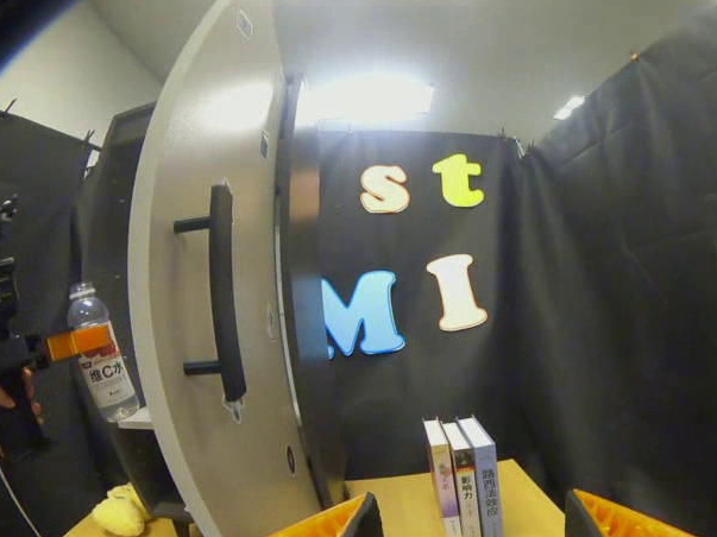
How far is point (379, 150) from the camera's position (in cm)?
144.2

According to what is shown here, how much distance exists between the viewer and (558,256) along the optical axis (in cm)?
107.2

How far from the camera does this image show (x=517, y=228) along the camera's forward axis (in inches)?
49.45

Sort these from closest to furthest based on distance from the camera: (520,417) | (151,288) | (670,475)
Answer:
(151,288) → (670,475) → (520,417)

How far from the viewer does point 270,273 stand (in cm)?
51.7

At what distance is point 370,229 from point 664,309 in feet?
3.073

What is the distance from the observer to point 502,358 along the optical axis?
43.42 inches

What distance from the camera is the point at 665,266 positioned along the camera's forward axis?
60.3 cm

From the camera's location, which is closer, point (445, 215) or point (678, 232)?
point (678, 232)

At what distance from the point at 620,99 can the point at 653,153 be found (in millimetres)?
247

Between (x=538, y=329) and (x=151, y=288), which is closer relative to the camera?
(x=151, y=288)

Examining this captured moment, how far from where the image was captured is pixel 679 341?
1.775ft

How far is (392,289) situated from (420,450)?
0.578 meters

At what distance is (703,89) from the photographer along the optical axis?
44.9cm

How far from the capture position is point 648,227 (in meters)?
0.661

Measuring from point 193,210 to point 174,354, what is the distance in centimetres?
11.8

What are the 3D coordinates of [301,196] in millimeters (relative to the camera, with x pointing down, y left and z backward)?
(-145, 106, -667)

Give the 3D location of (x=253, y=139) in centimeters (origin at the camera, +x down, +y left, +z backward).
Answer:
(-18.0, 13.7, -43.4)

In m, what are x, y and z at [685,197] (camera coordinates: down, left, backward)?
(-0.200, -0.624, -0.541)

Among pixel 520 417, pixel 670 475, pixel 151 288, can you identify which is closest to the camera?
pixel 151 288

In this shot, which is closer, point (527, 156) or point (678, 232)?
point (678, 232)

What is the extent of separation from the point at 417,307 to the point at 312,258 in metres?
0.525

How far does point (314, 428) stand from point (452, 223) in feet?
3.182
